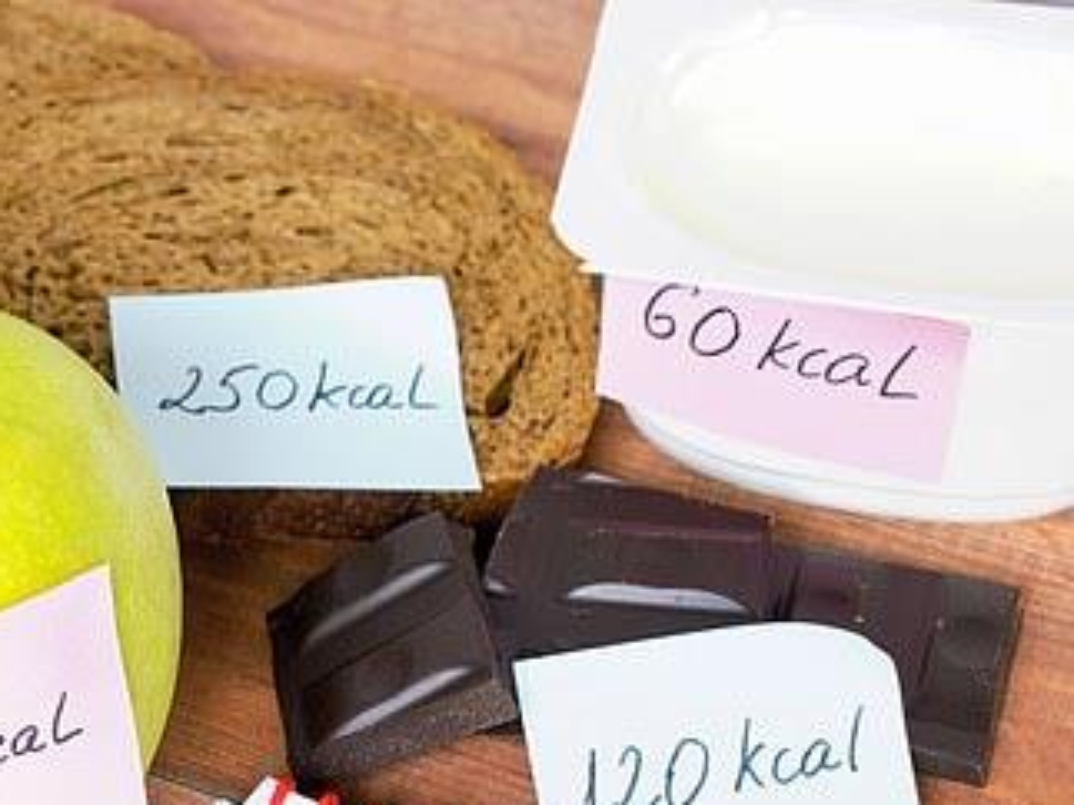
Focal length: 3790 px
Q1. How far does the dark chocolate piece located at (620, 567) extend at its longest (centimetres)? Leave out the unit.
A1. 3.9

